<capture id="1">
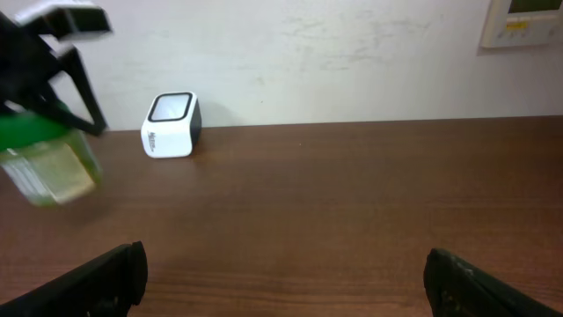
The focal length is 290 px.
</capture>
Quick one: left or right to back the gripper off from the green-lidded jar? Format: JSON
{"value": "right"}

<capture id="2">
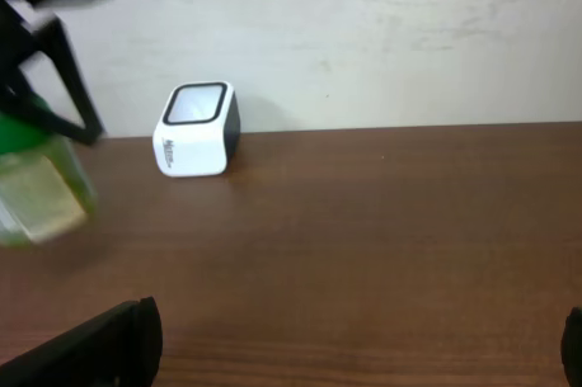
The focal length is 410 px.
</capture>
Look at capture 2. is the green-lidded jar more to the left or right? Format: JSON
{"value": "left"}

